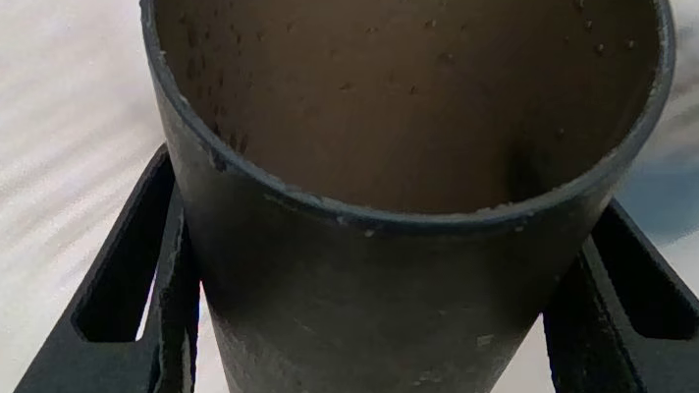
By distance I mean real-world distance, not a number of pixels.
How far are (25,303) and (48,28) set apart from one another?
0.805 ft

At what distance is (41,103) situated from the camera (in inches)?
15.44

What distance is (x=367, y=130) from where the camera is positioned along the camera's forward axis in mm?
179

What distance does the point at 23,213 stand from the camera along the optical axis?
326 mm

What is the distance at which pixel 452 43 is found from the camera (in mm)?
154

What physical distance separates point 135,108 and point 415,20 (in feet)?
0.912

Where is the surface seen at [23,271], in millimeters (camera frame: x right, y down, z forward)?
(-159, 37, 300)

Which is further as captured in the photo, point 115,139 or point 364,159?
point 115,139

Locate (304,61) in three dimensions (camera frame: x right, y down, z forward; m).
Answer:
(-0.012, -0.034, 0.160)

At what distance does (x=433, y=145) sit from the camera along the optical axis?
178 mm

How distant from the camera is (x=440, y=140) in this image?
0.175 m

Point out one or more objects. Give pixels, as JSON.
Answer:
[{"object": "cup", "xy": [399, 326]}]

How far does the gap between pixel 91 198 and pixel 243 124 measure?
8.39 inches

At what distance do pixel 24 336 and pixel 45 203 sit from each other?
0.276 feet

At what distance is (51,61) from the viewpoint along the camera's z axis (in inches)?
16.65

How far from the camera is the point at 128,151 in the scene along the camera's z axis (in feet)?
1.192
